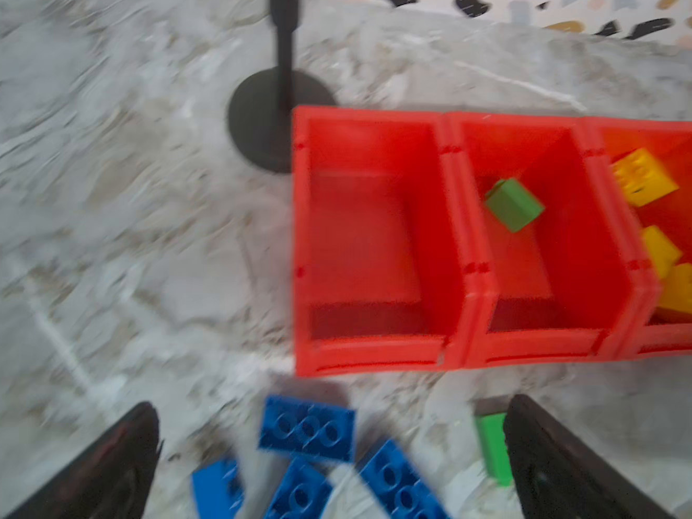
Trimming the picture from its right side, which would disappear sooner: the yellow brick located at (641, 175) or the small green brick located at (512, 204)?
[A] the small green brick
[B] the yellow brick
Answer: B
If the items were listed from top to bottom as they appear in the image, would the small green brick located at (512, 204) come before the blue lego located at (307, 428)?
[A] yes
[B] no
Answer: A
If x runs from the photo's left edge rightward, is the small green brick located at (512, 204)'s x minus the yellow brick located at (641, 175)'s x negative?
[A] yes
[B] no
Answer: A
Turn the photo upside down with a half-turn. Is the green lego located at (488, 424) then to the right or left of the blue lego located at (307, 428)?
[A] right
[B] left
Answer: B
